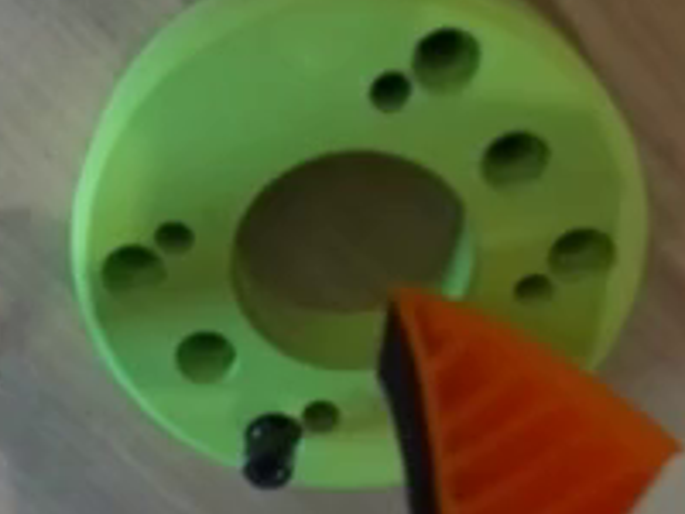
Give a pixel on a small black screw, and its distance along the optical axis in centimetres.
x=265, y=454, 20.4 centimeters
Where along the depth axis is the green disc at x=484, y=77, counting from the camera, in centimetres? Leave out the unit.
19.4
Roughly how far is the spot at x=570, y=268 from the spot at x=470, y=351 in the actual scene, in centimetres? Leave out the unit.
4.5
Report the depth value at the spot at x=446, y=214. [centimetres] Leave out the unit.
22.0
